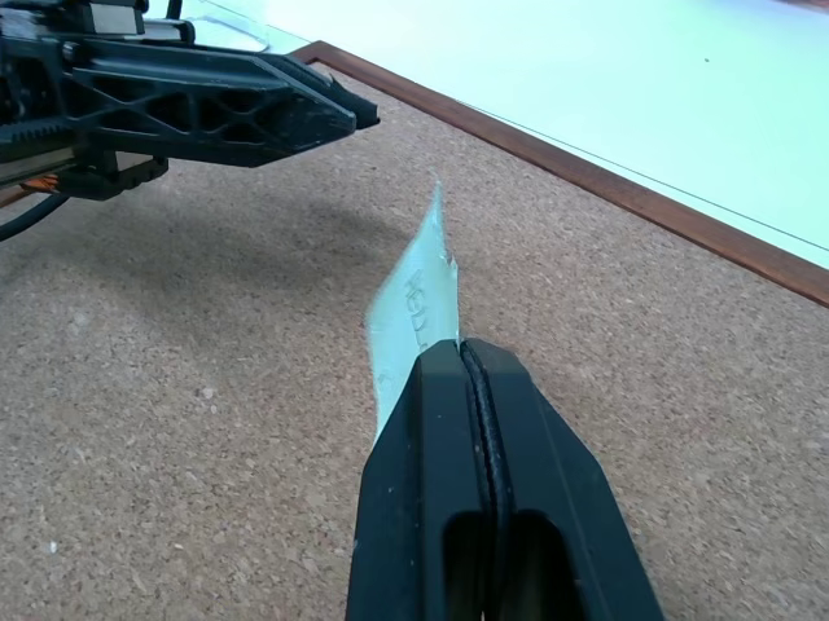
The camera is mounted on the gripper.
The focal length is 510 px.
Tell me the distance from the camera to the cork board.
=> From where the picture was taken, the cork board is about 16.4 cm away.
